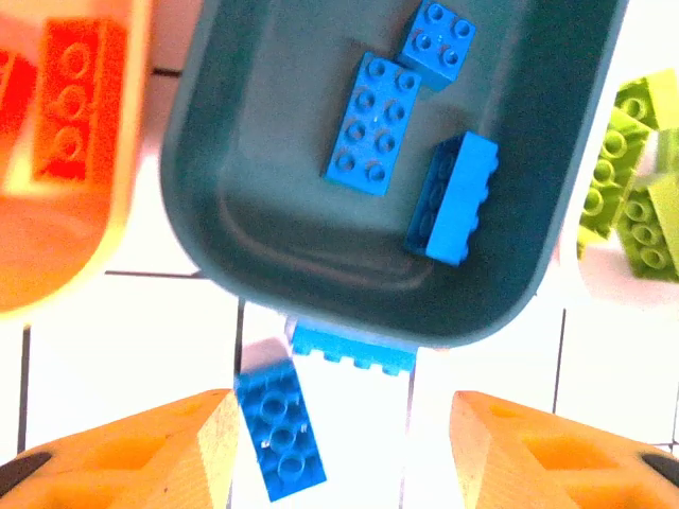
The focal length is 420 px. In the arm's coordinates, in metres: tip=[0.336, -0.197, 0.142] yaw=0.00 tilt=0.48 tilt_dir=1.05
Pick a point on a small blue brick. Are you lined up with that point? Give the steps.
Small blue brick: at (437, 42)
Spot straight below the gripper: (277, 308)
Error right in the picture ≈ 0.079 m
Error up in the picture ≈ 0.137 m
Picture right, in the arm's axes = (cos(yaw), sin(yaw)) = (cos(0.00), sin(0.00)) = (1.000, 0.000)
Picture up, in the arm's axes = (-sin(yaw), cos(yaw)) = (0.000, 1.000)
Move = error right × picture right + error up × picture up = 0.079 × (1.000, 0.000) + 0.137 × (0.000, 1.000) = (0.079, 0.137) m
Target = tip + move = (0.336, -0.197) + (0.079, 0.137) = (0.415, -0.060) m
Distance to move = √(0.079² + 0.137²) = 0.158 m
Lined up (within 0.02 m)? 0.158 ≥ 0.02, so no
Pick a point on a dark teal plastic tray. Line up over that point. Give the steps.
Dark teal plastic tray: at (302, 244)
Spot straight below the gripper: (277, 308)
Error right in the picture ≈ 0.013 m
Error up in the picture ≈ 0.035 m
Picture right, in the arm's axes = (cos(yaw), sin(yaw)) = (cos(0.00), sin(0.00)) = (1.000, 0.000)
Picture up, in the arm's axes = (-sin(yaw), cos(yaw)) = (0.000, 1.000)
Move = error right × picture right + error up × picture up = 0.013 × (1.000, 0.000) + 0.035 × (0.000, 1.000) = (0.013, 0.035) m
Target = tip + move = (0.336, -0.197) + (0.013, 0.035) = (0.349, -0.162) m
Distance to move = √(0.013² + 0.035²) = 0.037 m
Lined up before moving (within 0.02 m)? 0.037 ≥ 0.02, so no
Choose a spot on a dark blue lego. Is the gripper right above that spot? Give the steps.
Dark blue lego: at (270, 392)
Spot straight below the gripper: (277, 308)
Error right in the picture ≈ -0.006 m
Error up in the picture ≈ -0.038 m
Picture right, in the arm's axes = (cos(yaw), sin(yaw)) = (cos(0.00), sin(0.00)) = (1.000, 0.000)
Picture up, in the arm's axes = (-sin(yaw), cos(yaw)) = (0.000, 1.000)
Move = error right × picture right + error up × picture up = -0.006 × (1.000, 0.000) + (-0.038) × (0.000, 1.000) = (-0.006, -0.038) m
Target = tip + move = (0.336, -0.197) + (-0.006, -0.038) = (0.330, -0.235) m
Distance to move = √((-0.006)² + (-0.038)²) = 0.038 m
Lined up (within 0.02 m)? 0.038 ≥ 0.02, so no
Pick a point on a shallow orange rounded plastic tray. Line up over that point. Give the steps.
Shallow orange rounded plastic tray: at (62, 212)
Spot straight below the gripper: (277, 308)
Error right in the picture ≈ -0.101 m
Error up in the picture ≈ 0.050 m
Picture right, in the arm's axes = (cos(yaw), sin(yaw)) = (cos(0.00), sin(0.00)) = (1.000, 0.000)
Picture up, in the arm's axes = (-sin(yaw), cos(yaw)) = (0.000, 1.000)
Move = error right × picture right + error up × picture up = -0.101 × (1.000, 0.000) + 0.050 × (0.000, 1.000) = (-0.101, 0.050) m
Target = tip + move = (0.336, -0.197) + (-0.101, 0.050) = (0.235, -0.147) m
Distance to move = √((-0.101)² + 0.050²) = 0.113 m
Lined up before moving (within 0.02 m)? 0.113 ≥ 0.02, so no
